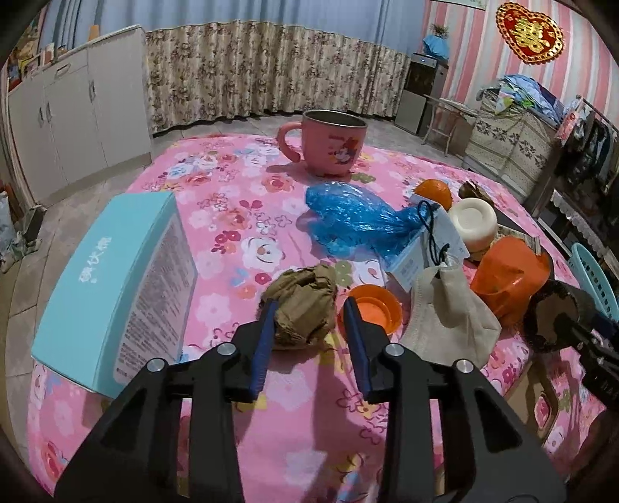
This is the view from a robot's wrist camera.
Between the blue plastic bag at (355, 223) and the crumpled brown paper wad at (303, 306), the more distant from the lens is the blue plastic bag.
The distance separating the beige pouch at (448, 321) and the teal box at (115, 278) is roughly 17.7 centimetres.
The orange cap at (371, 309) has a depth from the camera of 15.5 centimetres.
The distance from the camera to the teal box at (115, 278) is 6.9 centimetres.
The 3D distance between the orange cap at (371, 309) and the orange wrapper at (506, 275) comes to 11.9 centimetres.
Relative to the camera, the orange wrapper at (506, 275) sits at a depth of 14.3 centimetres.
